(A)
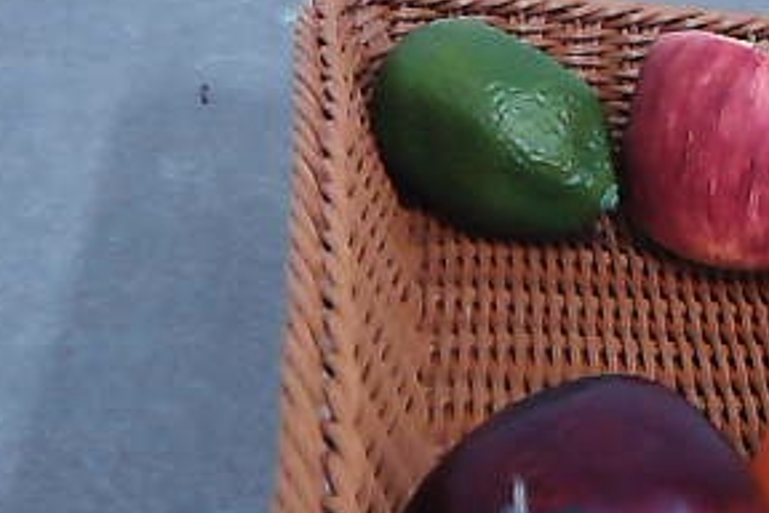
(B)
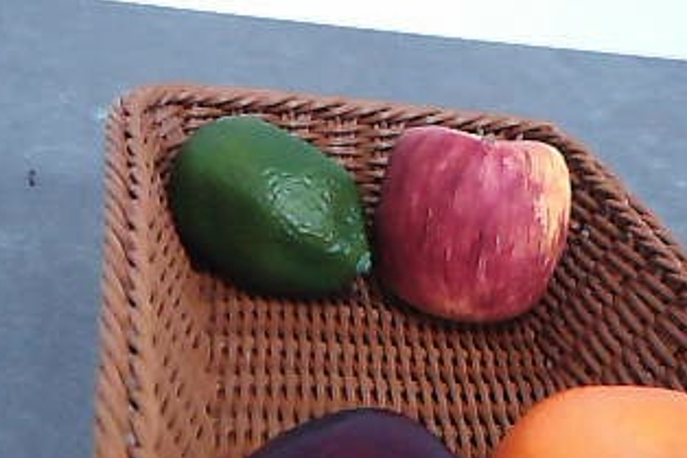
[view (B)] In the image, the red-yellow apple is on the right.
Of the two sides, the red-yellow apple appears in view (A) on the right.
